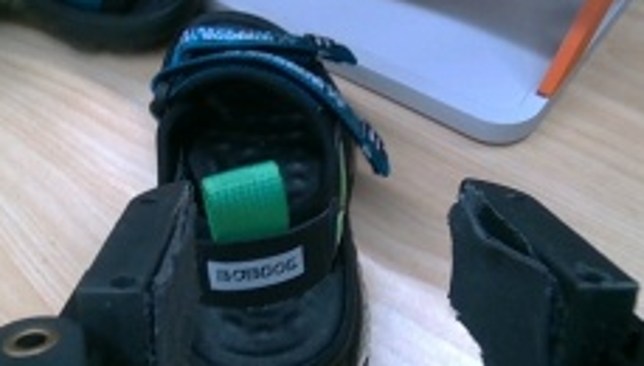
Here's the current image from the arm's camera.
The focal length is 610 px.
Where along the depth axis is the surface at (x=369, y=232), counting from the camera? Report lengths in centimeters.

Roughly 26.0 centimeters from the viewpoint.

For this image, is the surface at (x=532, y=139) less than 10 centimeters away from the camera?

no

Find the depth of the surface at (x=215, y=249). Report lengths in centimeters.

I'd say 15.7 centimeters.

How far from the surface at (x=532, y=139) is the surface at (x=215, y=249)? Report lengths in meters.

roughly 0.192 meters

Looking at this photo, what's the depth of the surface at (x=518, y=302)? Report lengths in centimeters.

It's roughly 8.4 centimeters from the lens.

